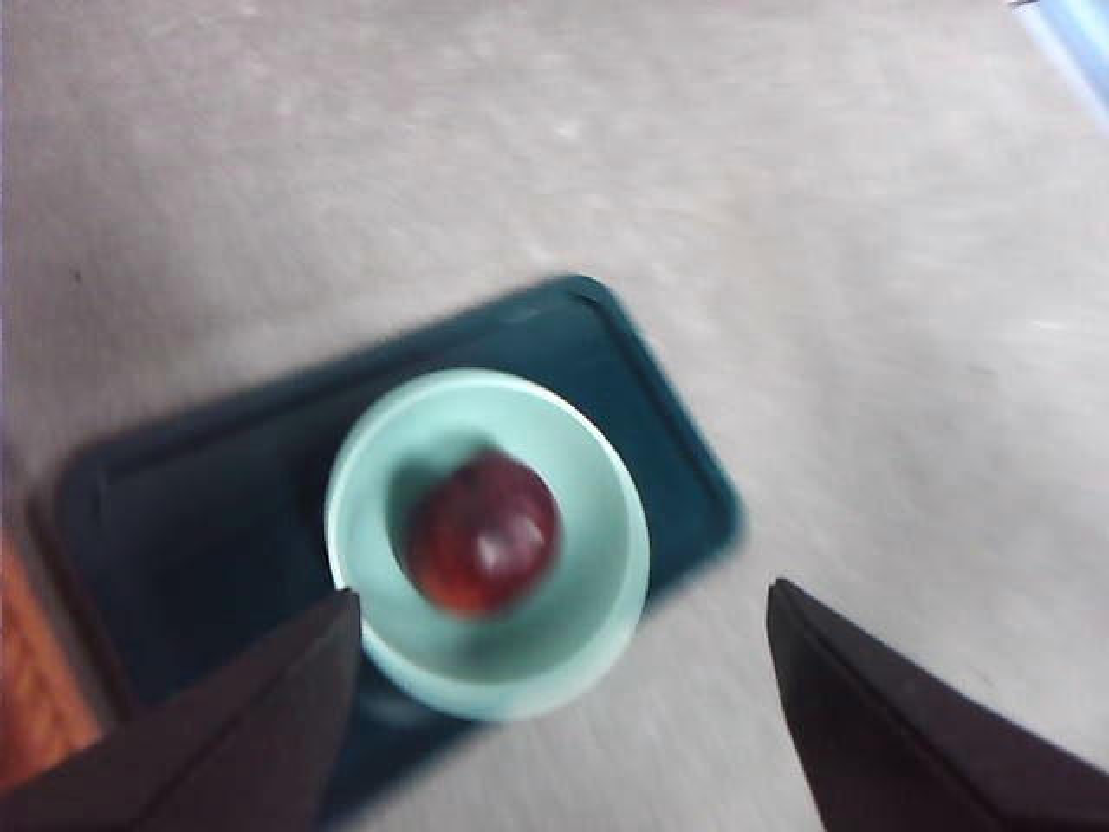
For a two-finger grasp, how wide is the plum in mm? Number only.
63
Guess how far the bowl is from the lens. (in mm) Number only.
326
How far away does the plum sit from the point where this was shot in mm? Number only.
293
